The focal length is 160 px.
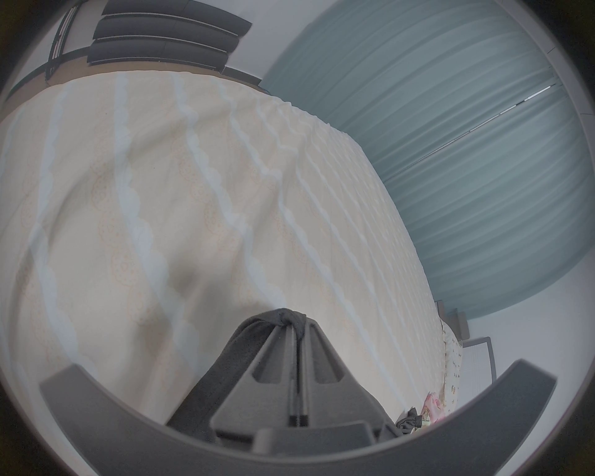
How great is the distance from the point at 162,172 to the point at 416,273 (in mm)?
893

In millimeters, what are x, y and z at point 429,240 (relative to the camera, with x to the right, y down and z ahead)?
(1113, 19, 1113)

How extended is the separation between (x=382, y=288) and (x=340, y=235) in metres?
0.156

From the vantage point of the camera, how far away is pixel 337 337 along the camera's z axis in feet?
0.525

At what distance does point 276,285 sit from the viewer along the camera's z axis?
0.451 feet

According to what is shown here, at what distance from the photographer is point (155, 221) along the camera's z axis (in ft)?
0.295

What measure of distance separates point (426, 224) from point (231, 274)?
1481 mm

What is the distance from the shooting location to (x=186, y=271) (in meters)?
0.094

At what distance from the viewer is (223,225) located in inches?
4.94

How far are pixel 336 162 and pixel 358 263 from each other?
0.912 ft

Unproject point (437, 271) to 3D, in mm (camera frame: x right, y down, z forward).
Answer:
(1275, 300, 1143)

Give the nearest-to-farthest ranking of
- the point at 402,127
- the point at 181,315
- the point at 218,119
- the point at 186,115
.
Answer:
the point at 181,315 → the point at 186,115 → the point at 218,119 → the point at 402,127

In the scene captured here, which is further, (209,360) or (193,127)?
(193,127)

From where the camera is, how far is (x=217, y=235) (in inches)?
4.67

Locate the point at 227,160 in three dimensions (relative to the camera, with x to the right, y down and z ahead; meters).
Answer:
(-0.074, -0.084, 0.156)

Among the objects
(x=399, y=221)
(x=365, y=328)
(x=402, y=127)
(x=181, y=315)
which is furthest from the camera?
(x=402, y=127)

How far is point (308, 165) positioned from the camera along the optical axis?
0.895 feet

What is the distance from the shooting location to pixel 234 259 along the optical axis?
4.74 inches

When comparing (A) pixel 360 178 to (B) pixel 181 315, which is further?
(A) pixel 360 178

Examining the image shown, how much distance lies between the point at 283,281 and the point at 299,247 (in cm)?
4.6

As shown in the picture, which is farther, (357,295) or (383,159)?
(383,159)

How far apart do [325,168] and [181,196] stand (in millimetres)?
288

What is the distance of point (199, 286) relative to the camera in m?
0.095
